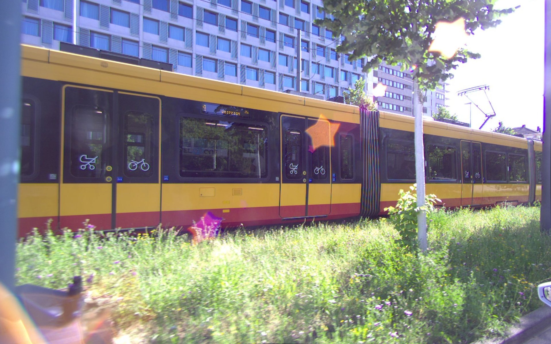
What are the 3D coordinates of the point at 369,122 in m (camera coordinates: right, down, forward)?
(2.64, -1.43, 8.15)

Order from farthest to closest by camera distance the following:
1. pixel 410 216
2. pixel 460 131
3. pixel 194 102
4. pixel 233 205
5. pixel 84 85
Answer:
pixel 460 131, pixel 233 205, pixel 194 102, pixel 84 85, pixel 410 216

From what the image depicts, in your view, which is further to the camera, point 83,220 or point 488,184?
point 488,184

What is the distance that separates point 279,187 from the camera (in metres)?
6.55

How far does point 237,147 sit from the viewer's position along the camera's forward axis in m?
6.18

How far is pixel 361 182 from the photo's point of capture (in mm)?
7869

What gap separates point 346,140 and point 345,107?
33.7 inches

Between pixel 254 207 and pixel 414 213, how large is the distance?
3.24m

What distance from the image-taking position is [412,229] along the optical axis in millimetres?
4641

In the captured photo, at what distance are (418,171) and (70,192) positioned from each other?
18.5ft

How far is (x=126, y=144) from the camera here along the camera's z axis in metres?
5.01

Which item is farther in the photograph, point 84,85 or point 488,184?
point 488,184

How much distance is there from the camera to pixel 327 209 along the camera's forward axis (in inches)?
288

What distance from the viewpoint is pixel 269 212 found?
21.3 ft

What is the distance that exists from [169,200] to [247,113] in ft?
7.86

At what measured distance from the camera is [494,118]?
29266 millimetres

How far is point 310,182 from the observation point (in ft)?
23.0

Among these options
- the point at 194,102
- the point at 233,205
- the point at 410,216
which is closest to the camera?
the point at 410,216

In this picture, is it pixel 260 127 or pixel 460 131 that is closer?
pixel 260 127

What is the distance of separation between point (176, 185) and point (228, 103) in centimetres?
198

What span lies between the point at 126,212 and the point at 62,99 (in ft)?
6.74

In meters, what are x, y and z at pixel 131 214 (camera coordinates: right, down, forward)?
(-2.64, 0.70, 5.09)

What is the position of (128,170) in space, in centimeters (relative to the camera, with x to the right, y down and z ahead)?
(-273, -6, 517)
